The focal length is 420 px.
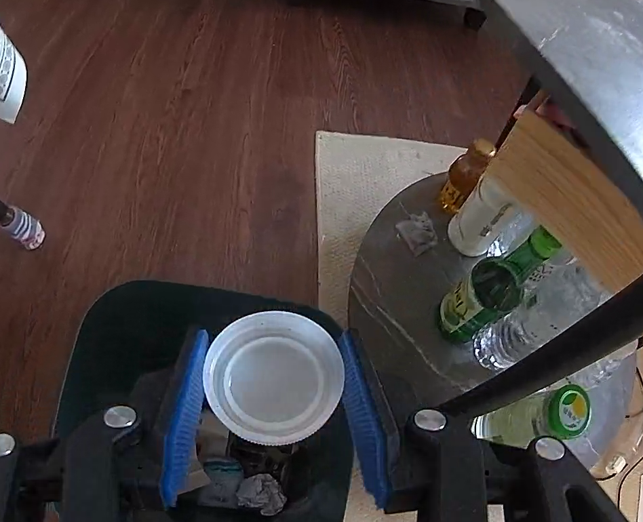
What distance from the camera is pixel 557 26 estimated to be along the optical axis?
150 mm

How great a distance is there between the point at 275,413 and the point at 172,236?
0.59 metres

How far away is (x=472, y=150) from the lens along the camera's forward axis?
492 mm

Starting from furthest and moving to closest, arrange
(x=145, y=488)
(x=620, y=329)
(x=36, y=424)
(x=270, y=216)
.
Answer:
(x=270, y=216) → (x=36, y=424) → (x=620, y=329) → (x=145, y=488)

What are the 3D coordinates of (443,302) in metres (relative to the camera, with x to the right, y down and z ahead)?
(0.144, 0.049, 0.477)

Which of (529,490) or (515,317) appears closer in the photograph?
(529,490)

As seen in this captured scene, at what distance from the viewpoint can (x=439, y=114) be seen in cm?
88.3

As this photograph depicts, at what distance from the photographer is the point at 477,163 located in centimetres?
49.4

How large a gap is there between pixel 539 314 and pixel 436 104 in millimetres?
679

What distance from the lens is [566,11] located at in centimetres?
16.6

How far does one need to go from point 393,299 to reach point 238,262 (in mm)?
265

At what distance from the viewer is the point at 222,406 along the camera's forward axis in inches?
4.55

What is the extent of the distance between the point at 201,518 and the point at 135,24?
115.6 cm

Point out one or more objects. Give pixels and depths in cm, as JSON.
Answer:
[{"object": "white plastic cup", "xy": [272, 384], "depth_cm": 11.9}, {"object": "cream rug", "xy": [344, 177], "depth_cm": 75.2}, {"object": "dark trash bin", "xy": [114, 327], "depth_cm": 33.0}]

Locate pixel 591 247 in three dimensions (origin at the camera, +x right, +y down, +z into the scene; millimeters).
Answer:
(219, -7, 286)

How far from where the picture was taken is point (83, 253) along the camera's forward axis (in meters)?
0.61

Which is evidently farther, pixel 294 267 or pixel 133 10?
pixel 133 10

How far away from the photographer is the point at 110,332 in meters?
0.33
